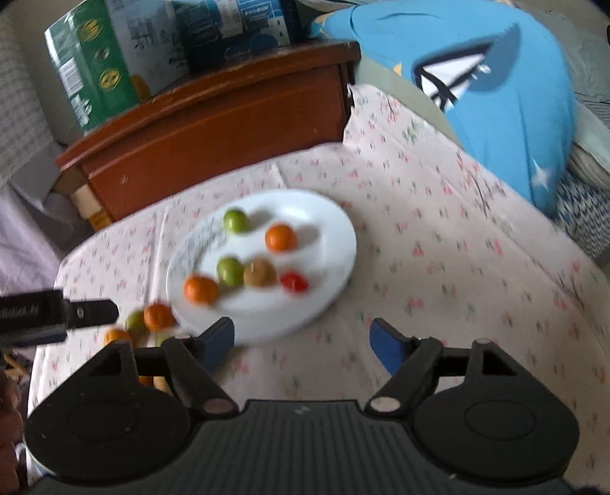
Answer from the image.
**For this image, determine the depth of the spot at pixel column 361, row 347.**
21.2 centimetres

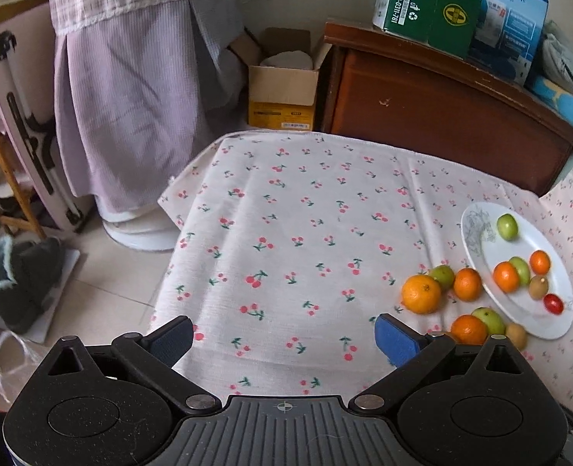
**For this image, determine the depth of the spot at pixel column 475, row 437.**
3.7 centimetres

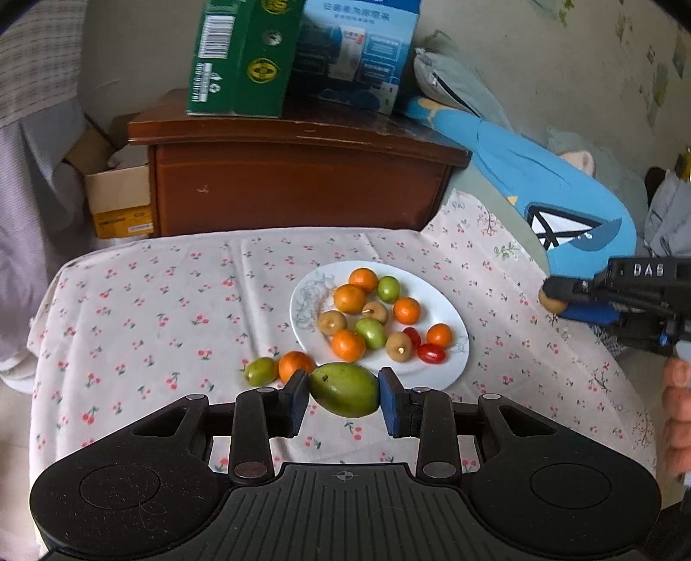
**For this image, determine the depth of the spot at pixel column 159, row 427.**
7.6 centimetres

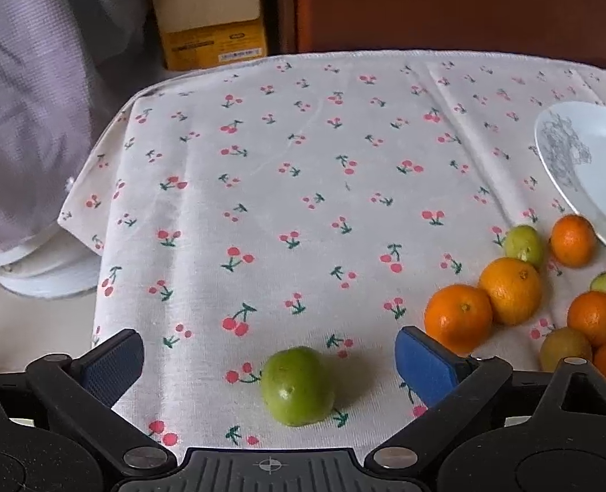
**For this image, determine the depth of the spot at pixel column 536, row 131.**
28.2 centimetres

